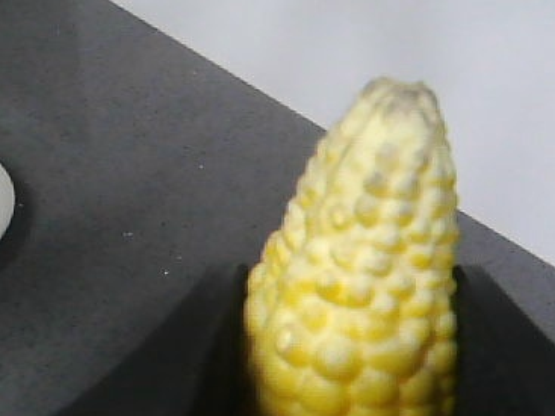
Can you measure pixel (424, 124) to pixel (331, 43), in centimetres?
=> ~73.9 cm
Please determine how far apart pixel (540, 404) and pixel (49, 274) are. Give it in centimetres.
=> ~64.5 cm
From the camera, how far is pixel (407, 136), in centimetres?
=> ~10.4 cm
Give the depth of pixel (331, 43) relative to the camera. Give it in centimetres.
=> ~82.3 cm
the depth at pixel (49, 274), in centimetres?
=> ~68.3 cm
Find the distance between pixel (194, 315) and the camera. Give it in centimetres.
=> ~10.3 cm
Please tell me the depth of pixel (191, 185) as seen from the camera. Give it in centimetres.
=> ~78.8 cm
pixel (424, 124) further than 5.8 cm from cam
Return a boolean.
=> true
